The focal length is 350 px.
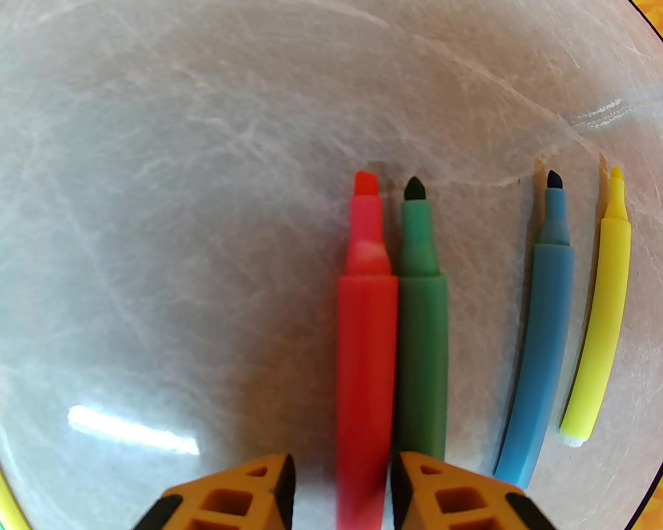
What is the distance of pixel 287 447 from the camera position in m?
0.10

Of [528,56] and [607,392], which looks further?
[607,392]

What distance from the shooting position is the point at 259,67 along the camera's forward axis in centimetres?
8.3

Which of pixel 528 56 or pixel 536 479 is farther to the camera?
pixel 536 479

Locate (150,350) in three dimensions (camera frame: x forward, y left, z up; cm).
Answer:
(8.4, 5.0, -1.8)

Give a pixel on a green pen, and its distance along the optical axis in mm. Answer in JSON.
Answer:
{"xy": [422, 337], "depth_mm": 85}

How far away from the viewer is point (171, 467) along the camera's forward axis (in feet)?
0.29

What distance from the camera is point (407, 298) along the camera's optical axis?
0.281 ft

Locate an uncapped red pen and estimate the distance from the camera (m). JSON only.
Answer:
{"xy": [365, 363], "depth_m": 0.080}

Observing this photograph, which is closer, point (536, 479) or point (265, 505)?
point (265, 505)

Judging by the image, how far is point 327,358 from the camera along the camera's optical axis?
9.5 cm

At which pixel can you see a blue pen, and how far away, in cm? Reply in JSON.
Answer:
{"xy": [544, 352], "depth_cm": 9.8}

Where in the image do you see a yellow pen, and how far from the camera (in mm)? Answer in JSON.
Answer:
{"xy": [601, 321], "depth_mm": 108}

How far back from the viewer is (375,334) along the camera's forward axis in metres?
0.08

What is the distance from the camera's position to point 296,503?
0.10m

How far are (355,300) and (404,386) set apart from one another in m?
0.03

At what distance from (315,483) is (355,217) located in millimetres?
82

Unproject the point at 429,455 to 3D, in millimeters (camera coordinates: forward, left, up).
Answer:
(88, -27, -49)

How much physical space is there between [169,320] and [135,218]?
29 mm

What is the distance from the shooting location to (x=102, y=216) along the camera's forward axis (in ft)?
0.26

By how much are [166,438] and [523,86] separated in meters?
0.17
